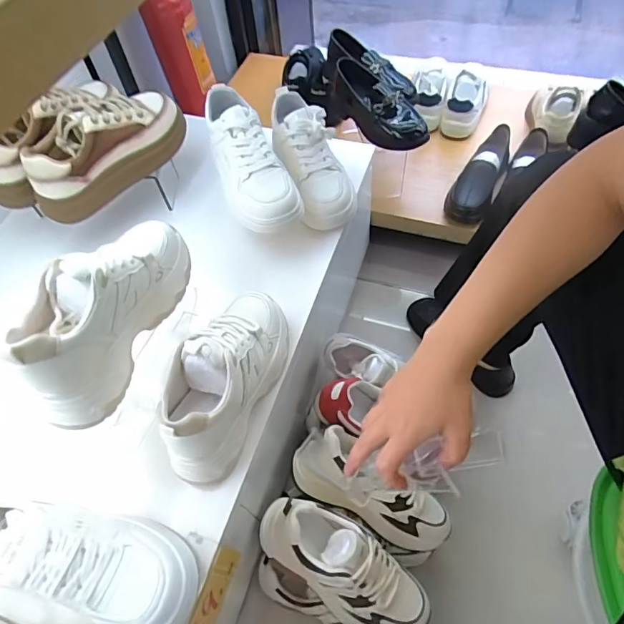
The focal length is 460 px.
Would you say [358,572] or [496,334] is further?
[358,572]

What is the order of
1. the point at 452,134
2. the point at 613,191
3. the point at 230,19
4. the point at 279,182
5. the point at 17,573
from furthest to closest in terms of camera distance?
the point at 230,19, the point at 452,134, the point at 279,182, the point at 17,573, the point at 613,191

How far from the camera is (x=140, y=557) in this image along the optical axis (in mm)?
420

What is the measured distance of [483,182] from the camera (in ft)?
2.881

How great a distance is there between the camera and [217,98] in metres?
0.681

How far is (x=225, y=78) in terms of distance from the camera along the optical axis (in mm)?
1335

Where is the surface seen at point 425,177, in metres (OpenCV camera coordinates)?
(0.249, -0.296, 1.003)

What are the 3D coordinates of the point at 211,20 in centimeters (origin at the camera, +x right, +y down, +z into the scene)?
(-27.0, -78.4, 123.2)

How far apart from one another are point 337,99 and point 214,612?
34.62 inches

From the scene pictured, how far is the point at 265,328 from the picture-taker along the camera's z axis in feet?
1.809

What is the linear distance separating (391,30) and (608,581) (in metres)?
2.133

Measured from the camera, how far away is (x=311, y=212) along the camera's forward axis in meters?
0.672

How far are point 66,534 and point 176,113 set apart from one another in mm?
583

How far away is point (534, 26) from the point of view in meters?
1.803

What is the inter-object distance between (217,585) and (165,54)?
1.042 m

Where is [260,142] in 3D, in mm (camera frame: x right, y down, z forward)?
(-71, -235, 633)

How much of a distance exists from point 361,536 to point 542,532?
1.258 ft

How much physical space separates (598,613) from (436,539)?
8.81 inches

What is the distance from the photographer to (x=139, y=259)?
46.5 cm

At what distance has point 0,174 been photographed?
0.620 metres

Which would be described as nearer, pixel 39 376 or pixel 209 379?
pixel 39 376

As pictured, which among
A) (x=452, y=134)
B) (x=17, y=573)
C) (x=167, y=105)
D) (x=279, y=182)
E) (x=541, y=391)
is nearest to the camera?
(x=17, y=573)
